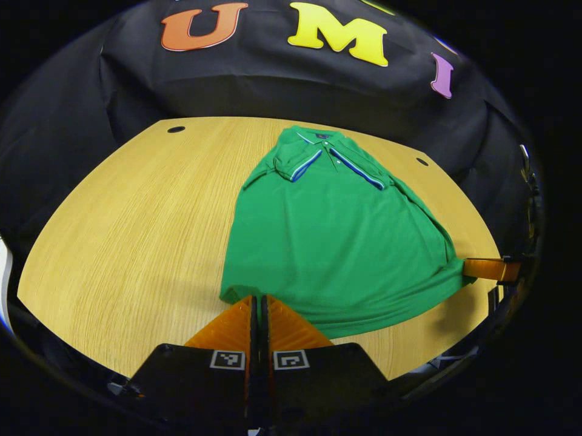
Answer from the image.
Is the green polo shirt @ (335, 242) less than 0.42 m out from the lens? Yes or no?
Yes.
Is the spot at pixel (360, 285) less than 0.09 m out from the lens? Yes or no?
No.
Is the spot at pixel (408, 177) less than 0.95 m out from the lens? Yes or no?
Yes.
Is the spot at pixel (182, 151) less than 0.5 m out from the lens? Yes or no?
Yes.
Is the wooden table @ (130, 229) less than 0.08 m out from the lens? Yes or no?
No.
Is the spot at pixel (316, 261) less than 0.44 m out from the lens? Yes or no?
Yes.
